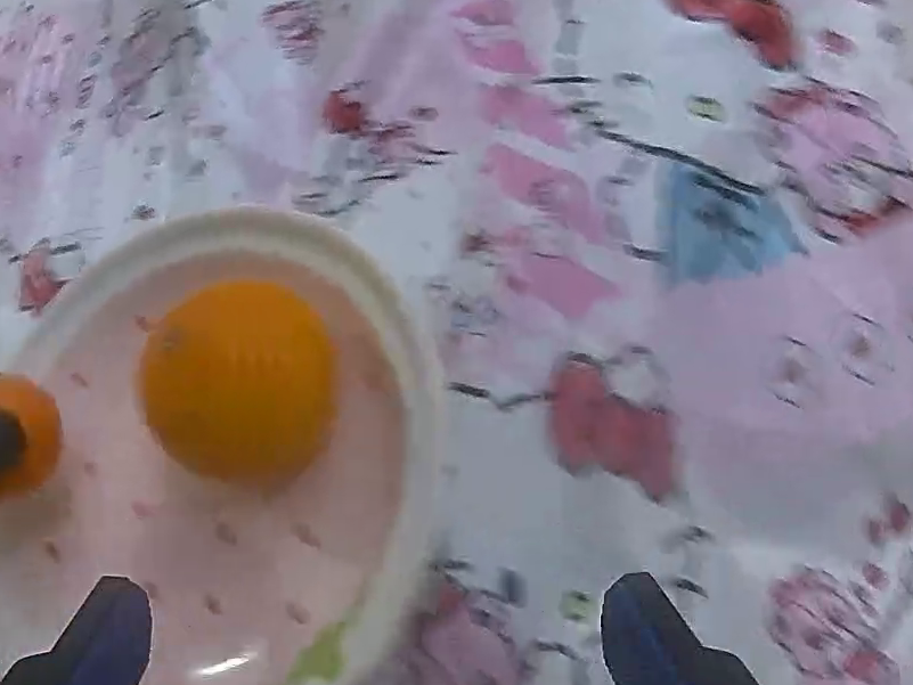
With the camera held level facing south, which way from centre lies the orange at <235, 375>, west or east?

east

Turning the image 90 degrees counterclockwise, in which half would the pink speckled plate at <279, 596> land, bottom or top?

bottom

